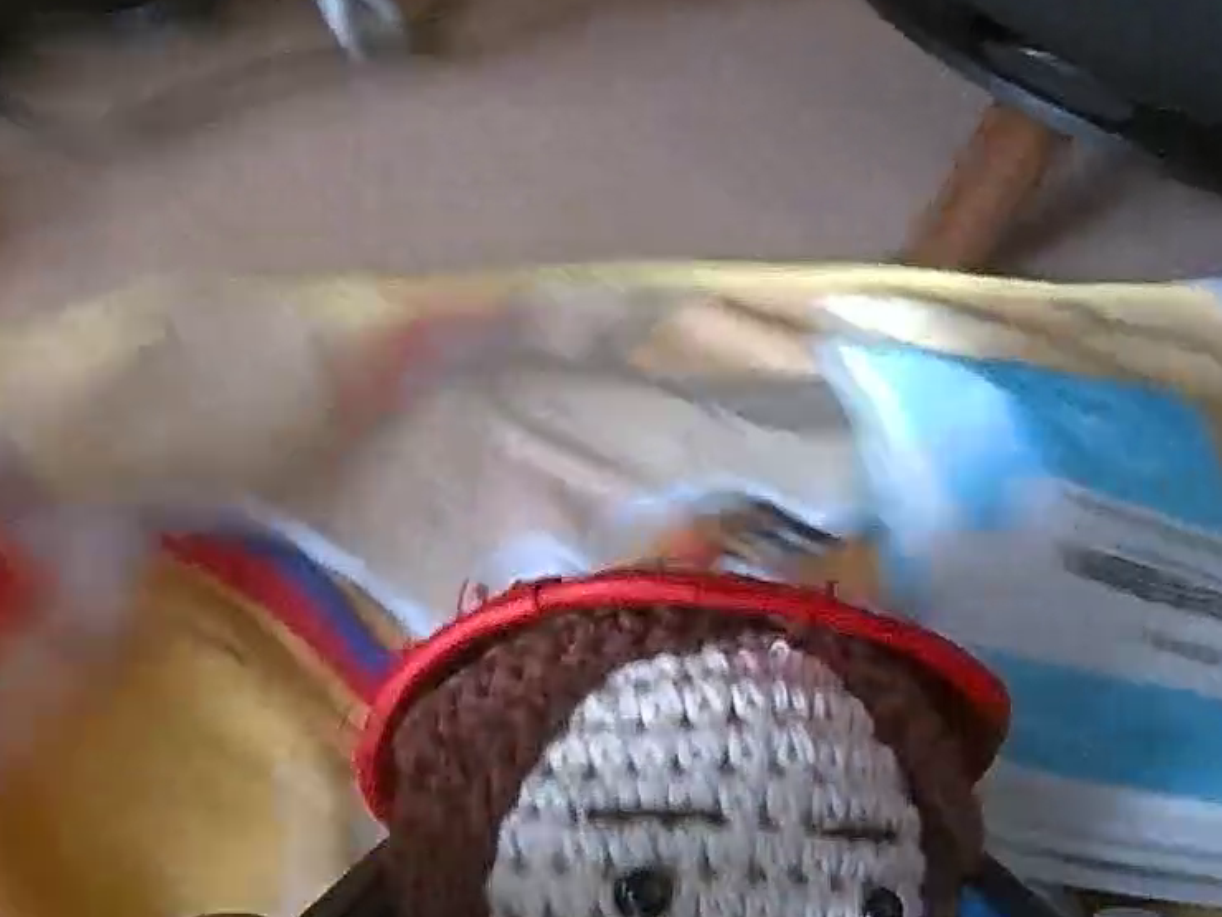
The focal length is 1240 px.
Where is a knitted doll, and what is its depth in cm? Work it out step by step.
Position in the image: (681, 818)
Edge pixels: (397, 910), (972, 864)
Size in the image = √((972 − 397)² + (910 − 864)²) = 577 px
True size ≈ 5.7 cm
Depth = focal length × true size ÷ size in the image = 1240 × 5.7 ÷ 577 = 12.2 cm
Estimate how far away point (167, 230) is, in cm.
27.1
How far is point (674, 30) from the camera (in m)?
0.38
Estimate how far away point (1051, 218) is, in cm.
35.2
